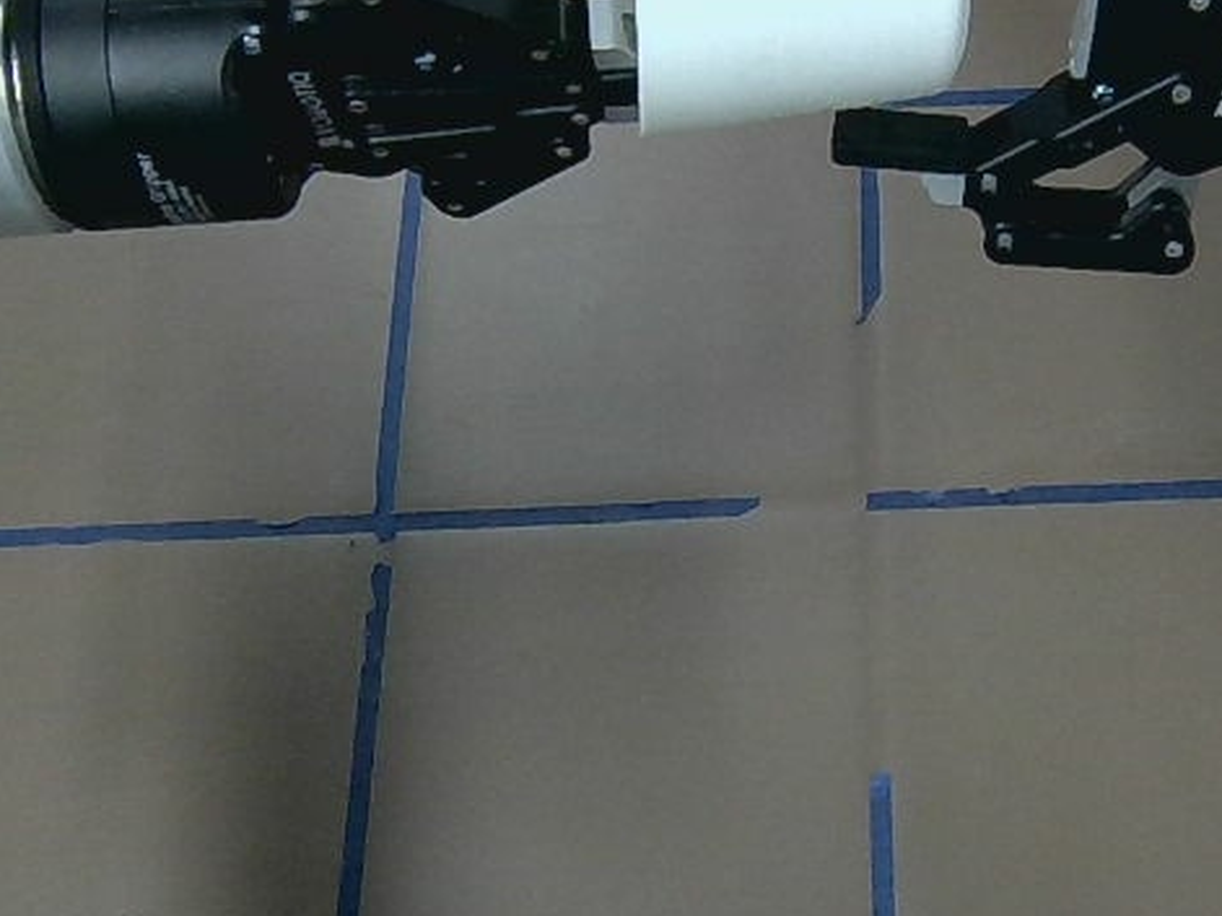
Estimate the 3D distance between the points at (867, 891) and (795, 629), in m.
0.131
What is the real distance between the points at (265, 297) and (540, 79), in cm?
51.2
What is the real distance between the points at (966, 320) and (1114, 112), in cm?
43.9
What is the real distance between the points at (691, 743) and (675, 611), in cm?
6.7
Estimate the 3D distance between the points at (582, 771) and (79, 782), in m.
0.235
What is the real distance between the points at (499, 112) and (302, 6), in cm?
6.2
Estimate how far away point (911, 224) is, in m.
0.949
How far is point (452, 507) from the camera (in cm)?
89.7
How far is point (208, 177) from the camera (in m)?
0.482
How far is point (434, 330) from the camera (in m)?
0.941
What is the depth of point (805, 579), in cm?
86.7
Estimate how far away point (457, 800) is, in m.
0.833
